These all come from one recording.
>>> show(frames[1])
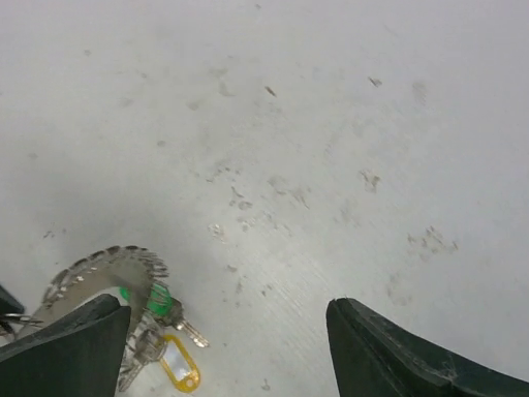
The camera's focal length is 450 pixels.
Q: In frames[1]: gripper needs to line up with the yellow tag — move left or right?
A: left
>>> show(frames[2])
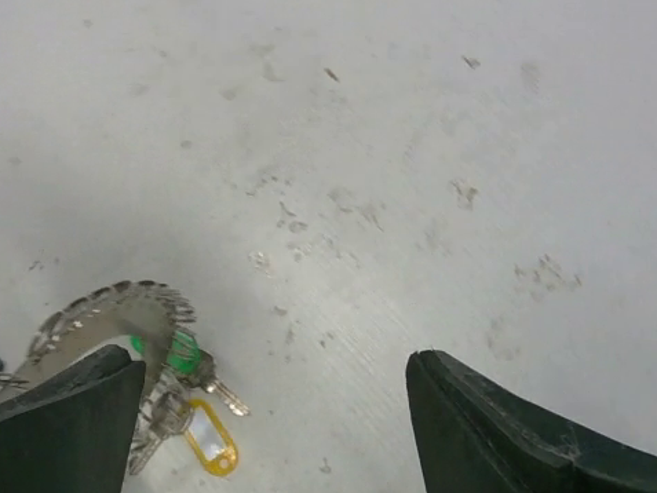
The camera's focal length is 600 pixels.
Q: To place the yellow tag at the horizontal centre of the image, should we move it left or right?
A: right
